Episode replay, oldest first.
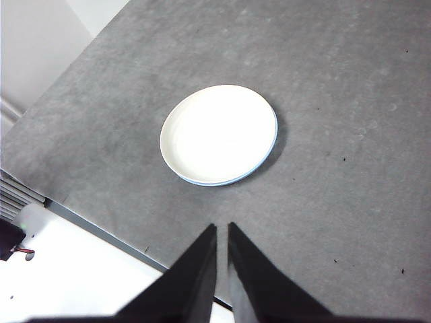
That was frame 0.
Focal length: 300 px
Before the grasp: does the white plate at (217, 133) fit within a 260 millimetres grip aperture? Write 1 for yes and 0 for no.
1
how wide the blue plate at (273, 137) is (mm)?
197 millimetres.
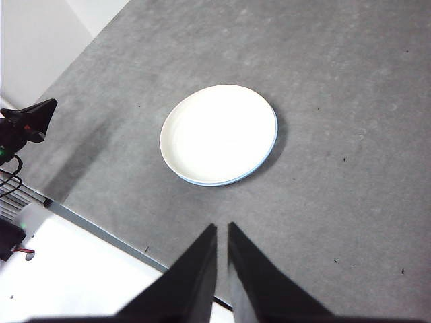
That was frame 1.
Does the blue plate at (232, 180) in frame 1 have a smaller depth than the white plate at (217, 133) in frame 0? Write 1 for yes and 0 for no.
1
